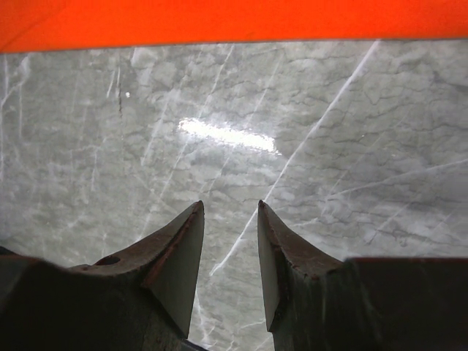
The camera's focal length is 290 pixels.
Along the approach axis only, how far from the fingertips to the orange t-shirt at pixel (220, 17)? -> 11.1 cm
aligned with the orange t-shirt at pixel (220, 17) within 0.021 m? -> no
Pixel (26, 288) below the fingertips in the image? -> yes
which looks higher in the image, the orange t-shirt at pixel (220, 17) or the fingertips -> the orange t-shirt at pixel (220, 17)
